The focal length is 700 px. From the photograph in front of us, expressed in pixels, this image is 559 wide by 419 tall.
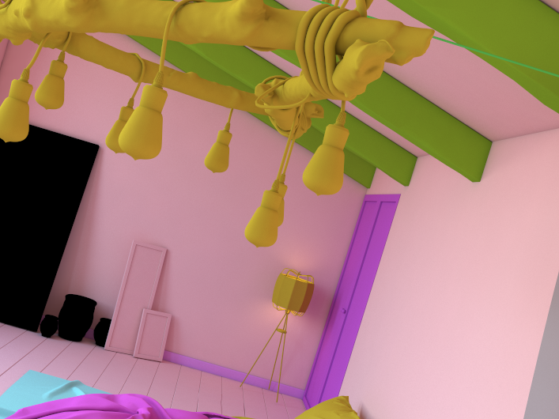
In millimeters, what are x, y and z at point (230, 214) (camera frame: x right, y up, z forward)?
(-581, -62, 8291)

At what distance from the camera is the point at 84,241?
816 cm

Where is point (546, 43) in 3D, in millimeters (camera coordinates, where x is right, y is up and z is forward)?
(1011, 626, 2687)

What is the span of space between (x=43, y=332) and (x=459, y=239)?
4.89 meters

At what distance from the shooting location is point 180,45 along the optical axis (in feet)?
26.5

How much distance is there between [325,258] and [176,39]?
6813 mm

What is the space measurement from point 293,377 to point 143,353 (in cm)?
181

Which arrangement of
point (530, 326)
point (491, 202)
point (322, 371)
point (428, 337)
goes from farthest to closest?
1. point (322, 371)
2. point (428, 337)
3. point (491, 202)
4. point (530, 326)

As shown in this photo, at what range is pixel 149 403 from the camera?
16.9 feet

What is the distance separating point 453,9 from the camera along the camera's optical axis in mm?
2656

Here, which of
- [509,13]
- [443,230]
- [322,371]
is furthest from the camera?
[322,371]

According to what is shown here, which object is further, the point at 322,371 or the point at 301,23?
the point at 322,371

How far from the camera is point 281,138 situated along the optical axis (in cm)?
832

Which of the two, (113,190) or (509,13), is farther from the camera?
(113,190)

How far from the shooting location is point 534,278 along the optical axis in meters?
3.54

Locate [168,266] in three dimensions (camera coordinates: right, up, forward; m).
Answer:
(-1.31, -0.68, 8.24)

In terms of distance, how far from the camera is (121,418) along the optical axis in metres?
4.77

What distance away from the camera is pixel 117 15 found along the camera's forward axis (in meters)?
1.71

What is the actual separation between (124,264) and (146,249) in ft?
1.13

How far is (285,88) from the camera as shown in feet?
6.66

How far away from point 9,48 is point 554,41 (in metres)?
6.89

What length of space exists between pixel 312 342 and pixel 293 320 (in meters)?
0.36

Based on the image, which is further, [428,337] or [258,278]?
[258,278]
